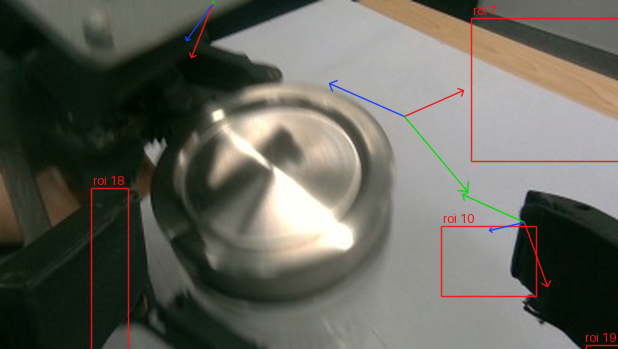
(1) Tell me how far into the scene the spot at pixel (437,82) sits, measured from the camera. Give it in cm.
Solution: 39.8 centimetres.
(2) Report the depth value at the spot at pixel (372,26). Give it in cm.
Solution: 48.6 centimetres.
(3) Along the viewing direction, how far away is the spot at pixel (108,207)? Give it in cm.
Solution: 7.5 centimetres.
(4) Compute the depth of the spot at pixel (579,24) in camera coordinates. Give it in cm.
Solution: 147.1 centimetres.
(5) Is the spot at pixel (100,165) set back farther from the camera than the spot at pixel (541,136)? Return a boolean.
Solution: False
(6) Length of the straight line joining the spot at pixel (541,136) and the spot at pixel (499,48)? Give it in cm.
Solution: 19.2 centimetres.
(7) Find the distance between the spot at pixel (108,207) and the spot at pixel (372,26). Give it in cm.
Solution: 47.2 centimetres.
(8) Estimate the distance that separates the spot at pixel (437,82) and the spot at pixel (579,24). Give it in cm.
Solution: 148.1 centimetres.
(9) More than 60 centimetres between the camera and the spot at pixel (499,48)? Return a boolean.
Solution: False
